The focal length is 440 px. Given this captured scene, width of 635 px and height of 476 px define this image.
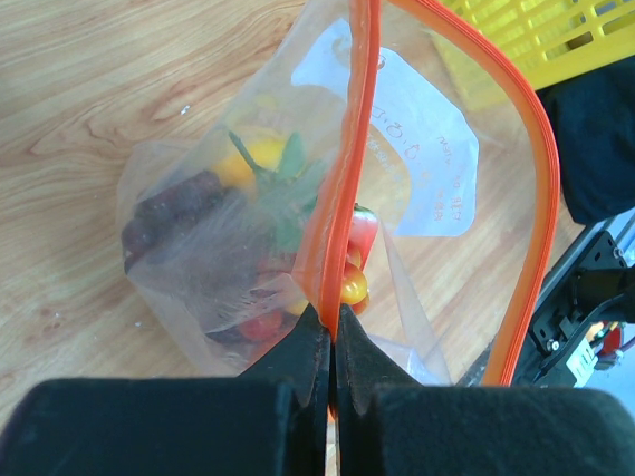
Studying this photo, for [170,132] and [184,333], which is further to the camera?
[170,132]

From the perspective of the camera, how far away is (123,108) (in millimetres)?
330

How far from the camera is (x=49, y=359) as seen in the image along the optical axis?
290 mm

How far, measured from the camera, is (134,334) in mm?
313

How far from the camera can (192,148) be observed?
13.64 inches

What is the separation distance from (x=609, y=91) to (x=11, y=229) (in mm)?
581

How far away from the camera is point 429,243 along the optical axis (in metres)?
0.435

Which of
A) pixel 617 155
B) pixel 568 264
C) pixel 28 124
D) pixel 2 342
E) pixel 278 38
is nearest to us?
pixel 2 342

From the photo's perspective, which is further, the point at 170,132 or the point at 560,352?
the point at 560,352

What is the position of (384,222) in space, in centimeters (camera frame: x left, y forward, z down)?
(-6.3, 41.0, -1.5)

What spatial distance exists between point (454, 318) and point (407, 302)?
0.198ft

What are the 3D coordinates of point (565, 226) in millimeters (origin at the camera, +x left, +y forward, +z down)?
(-309, 529, -14)

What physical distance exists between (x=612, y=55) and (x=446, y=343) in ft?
0.929

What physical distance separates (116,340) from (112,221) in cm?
8.5

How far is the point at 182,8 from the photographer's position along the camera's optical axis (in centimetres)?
36.0

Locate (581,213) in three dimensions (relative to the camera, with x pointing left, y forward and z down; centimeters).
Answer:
(-32.8, 52.5, -3.1)

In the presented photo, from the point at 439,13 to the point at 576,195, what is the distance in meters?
0.463

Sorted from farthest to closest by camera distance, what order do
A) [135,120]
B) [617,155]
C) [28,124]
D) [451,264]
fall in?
[617,155]
[451,264]
[135,120]
[28,124]

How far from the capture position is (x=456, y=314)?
0.439m

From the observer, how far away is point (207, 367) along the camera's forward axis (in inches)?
12.48

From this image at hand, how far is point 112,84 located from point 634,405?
0.691 metres

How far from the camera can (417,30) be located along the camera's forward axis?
0.462 meters

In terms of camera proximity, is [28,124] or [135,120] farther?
[135,120]
